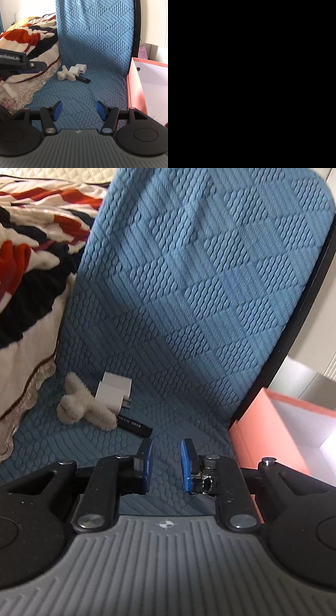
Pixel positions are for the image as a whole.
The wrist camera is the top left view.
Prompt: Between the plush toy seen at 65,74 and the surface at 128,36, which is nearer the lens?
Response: The surface at 128,36

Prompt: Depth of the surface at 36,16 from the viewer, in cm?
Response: About 118.4 centimetres

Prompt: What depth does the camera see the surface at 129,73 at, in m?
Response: About 0.361 metres

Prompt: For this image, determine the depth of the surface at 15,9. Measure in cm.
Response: About 120.7 centimetres

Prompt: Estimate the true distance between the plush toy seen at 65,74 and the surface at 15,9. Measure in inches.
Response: About 89.5 inches

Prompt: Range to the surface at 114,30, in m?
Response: About 0.334 metres

